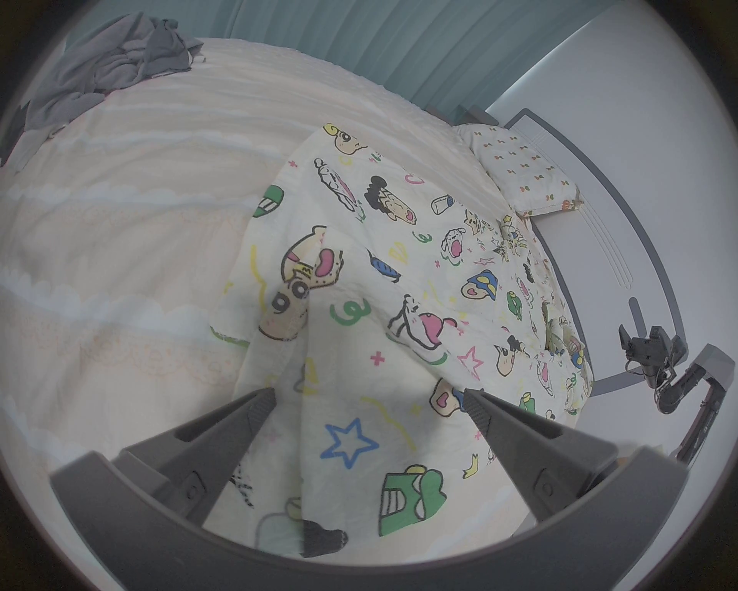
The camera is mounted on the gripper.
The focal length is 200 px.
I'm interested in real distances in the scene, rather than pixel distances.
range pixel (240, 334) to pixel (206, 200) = 88 mm
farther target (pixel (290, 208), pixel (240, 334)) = pixel (290, 208)
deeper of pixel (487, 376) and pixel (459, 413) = pixel (487, 376)
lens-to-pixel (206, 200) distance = 95 mm
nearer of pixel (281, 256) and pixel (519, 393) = pixel (281, 256)
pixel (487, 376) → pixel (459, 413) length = 42 mm
